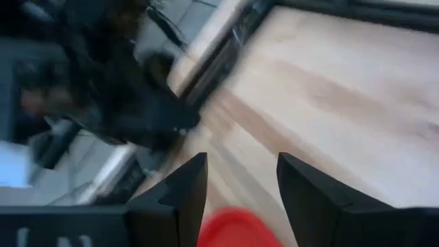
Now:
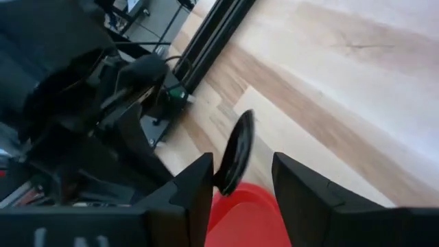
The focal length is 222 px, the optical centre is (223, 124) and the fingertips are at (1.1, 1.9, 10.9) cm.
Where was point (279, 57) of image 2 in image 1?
[262, 102]
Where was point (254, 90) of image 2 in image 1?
[240, 128]
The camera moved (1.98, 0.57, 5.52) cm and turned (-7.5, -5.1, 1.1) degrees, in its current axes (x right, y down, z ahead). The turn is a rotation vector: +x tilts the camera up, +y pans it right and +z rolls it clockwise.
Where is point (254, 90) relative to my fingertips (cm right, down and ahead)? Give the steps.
Same point in image 1: (240, 128)
Lens distortion: small
With the camera's turn undone = (240, 128) rotated by (7.5, 5.1, -1.1) degrees = (260, 98)
Parallax in y = 98 - 90 = 8 px, too small to triangulate
Estimated depth ≈ 31.9 cm
Right of the camera = (x - centre x) × depth / focal length = (254 - 223) × 31.9 / 222 = 4.5 cm
Down from the camera = (y - centre y) × depth / focal length = (90 - 124) × 31.9 / 222 = -4.9 cm
Offset = (right, down, depth) - fingertips = (4.5, -4.9, 31.9) - (1.1, 1.9, 10.9) = (3.4, -6.8, 21.0) cm
Is that point where the fingertips would close? no
